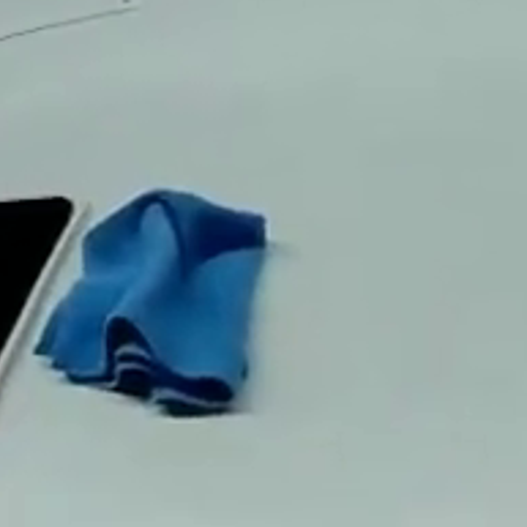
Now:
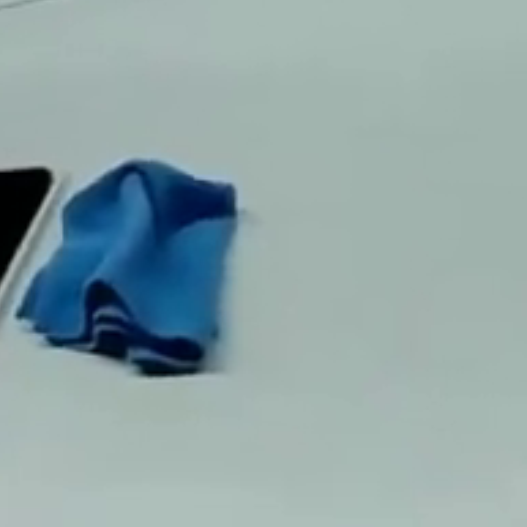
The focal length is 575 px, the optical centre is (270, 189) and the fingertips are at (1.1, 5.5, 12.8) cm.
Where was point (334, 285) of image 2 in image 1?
[368, 318]
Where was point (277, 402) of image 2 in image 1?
[300, 439]
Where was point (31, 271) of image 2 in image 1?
[50, 304]
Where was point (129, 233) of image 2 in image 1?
[152, 267]
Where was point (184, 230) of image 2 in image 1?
[210, 262]
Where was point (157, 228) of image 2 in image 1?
[181, 261]
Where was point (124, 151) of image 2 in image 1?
[146, 180]
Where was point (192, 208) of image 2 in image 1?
[219, 240]
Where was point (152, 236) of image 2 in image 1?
[176, 270]
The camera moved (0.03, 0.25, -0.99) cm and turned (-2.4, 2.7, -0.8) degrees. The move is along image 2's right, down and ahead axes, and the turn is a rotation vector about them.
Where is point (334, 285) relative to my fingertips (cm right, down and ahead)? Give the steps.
In image 1: (368, 318)
Lens distortion: small
With the camera's turn undone = (368, 318) rotated by (2.4, -2.7, 0.8) degrees = (338, 293)
Disparity in y = 293 − 285 = 8 px, too small to triangulate
Depth ≈ 23.5 cm
Right of the camera = (x − centre x) × depth ÷ focal length = (334 − 270) × 23.5 ÷ 575 = 2.6 cm
Down from the camera = (y − centre y) × depth ÷ focal length = (285 − 189) × 23.5 ÷ 575 = 3.9 cm
Offset = (right, down, depth) − fingertips = (2.6, 3.9, 23.5) − (1.1, 5.5, 12.8) = (1.5, -1.6, 10.7) cm
Would the fingertips close on that exact spot? no
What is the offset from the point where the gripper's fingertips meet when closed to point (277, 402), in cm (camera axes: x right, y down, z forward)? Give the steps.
In image 1: (300, 439)
Lens distortion: too large to triangulate
Depth ≈ 19.7 cm
Right of the camera ≈ 0.3 cm
Down from the camera ≈ 7.7 cm
Offset = (right, down, depth) − fingertips = (0.3, 7.7, 19.7) − (1.1, 5.5, 12.8) = (-0.8, 2.2, 6.9) cm
Would the fingertips close on that exact spot? no
